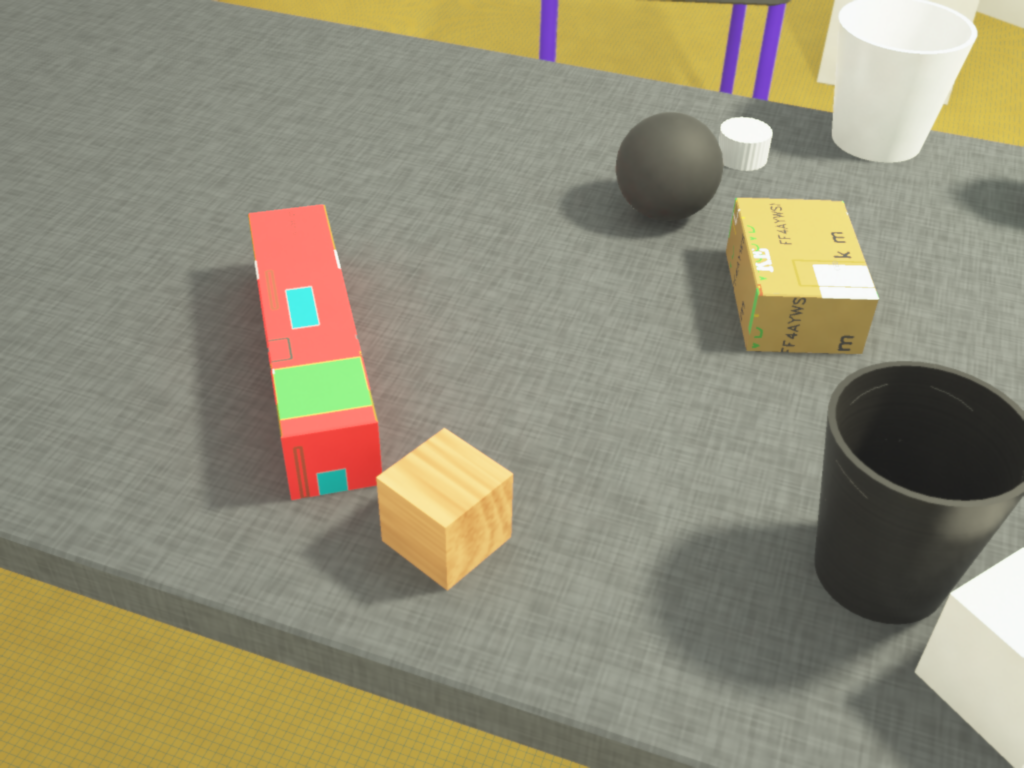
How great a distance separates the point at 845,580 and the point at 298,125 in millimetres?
509

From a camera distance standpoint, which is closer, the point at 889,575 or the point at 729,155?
the point at 889,575

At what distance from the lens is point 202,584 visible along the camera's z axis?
19.17 inches

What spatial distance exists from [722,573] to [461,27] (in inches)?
97.12

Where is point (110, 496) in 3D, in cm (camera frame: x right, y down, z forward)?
(-19.0, 5.3, 52.4)

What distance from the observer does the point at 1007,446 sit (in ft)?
1.490

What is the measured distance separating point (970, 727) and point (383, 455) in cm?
28.7

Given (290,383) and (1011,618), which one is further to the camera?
(290,383)

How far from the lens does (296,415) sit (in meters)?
0.506

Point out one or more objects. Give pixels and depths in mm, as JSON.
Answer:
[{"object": "cup", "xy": [924, 451], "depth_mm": 489}, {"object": "ball", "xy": [669, 166], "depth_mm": 661}]

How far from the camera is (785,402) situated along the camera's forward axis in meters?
0.583

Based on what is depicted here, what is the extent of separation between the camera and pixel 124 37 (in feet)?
2.921

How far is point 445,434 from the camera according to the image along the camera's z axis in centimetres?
50.0

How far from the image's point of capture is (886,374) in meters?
0.470

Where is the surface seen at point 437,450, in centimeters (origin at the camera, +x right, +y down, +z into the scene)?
(-3.3, 3.0, 49.2)

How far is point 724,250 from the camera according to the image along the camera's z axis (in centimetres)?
68.5

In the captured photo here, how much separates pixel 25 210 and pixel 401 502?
38.2cm

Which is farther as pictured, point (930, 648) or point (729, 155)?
point (729, 155)
